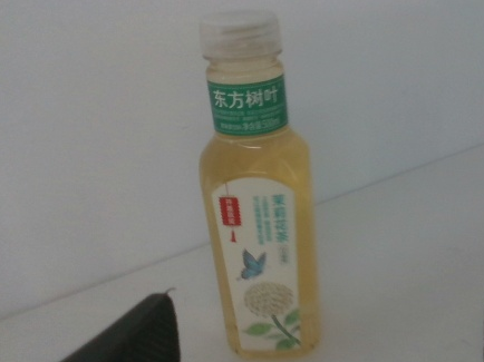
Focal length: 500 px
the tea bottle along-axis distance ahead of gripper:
14.3 cm
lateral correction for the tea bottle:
left
